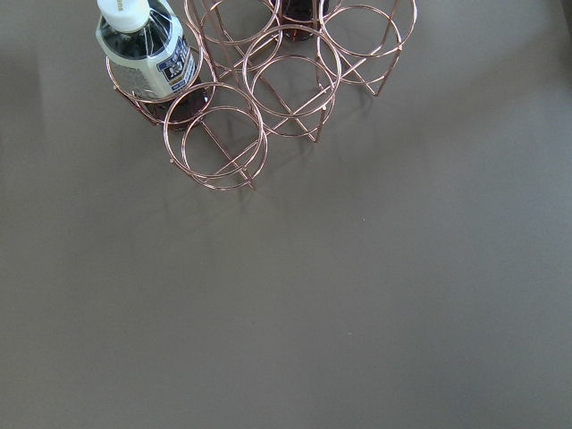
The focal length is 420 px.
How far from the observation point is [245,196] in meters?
0.474

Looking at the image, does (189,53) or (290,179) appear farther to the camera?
(290,179)

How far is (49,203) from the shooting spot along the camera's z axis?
1.570 feet

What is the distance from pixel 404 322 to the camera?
45.5 cm

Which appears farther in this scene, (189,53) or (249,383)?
(249,383)

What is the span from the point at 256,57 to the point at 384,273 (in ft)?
0.957

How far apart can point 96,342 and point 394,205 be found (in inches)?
14.43

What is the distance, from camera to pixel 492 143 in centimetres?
47.4

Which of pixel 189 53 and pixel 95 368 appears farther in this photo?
pixel 95 368

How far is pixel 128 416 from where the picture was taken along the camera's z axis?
0.452 m

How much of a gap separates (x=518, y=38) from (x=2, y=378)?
707 mm

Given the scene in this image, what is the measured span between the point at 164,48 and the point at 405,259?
1.052 ft

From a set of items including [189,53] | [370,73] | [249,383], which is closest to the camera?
[189,53]

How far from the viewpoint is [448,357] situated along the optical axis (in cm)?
45.0

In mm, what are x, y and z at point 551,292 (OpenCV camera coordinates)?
(291, 83, 455)

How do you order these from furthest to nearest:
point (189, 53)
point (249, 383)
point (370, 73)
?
point (370, 73) → point (249, 383) → point (189, 53)

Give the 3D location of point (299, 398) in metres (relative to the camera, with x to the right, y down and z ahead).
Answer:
(0.015, 0.196, 0.449)

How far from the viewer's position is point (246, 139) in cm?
48.2

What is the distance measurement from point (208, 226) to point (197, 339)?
125 mm

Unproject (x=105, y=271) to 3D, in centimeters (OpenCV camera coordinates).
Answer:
(-20.5, 6.1, 46.9)

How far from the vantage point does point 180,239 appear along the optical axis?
471 mm

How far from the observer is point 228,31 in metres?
0.498

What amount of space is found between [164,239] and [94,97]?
0.624 feet
